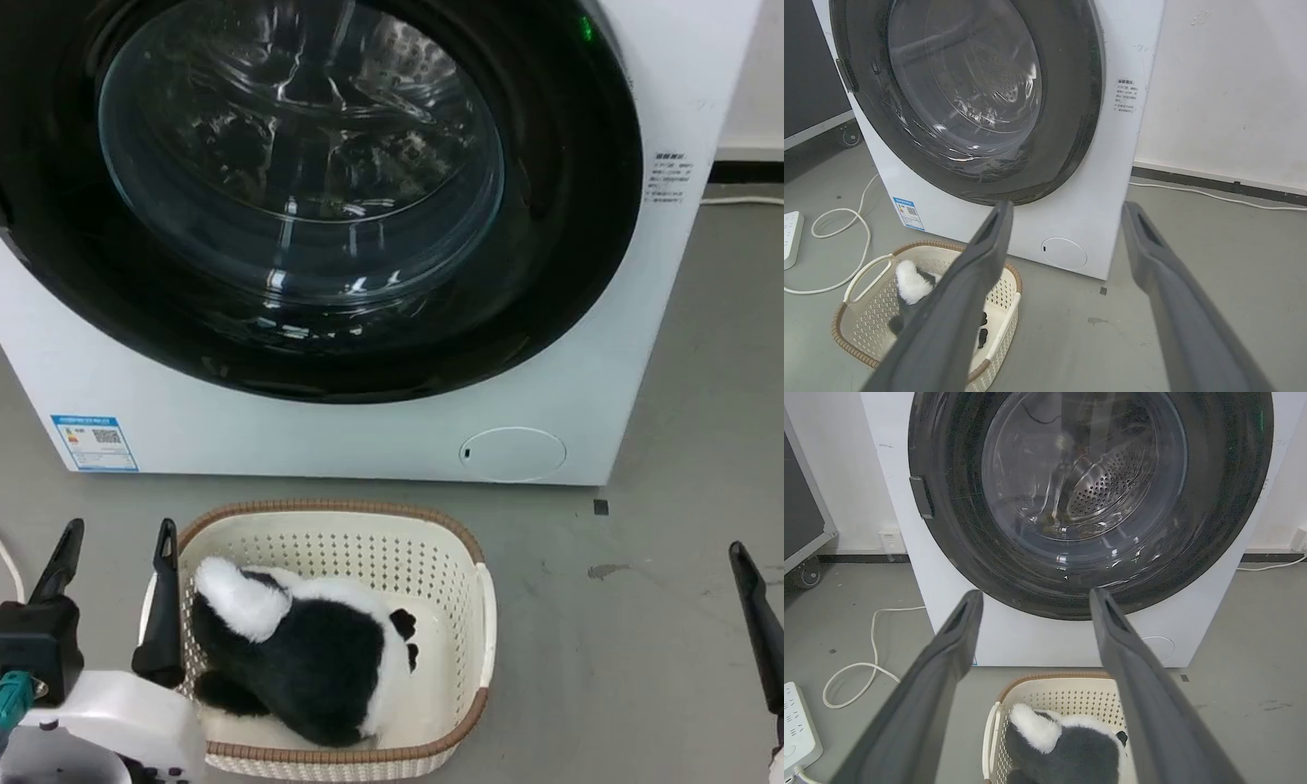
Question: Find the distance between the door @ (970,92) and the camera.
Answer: 50.8 cm.

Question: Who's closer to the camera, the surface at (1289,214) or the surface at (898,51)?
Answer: The surface at (898,51).

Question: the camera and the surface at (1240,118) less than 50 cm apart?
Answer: No.

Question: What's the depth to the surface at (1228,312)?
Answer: 58.7 cm.

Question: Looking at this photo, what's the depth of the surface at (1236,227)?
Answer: 81.0 cm.

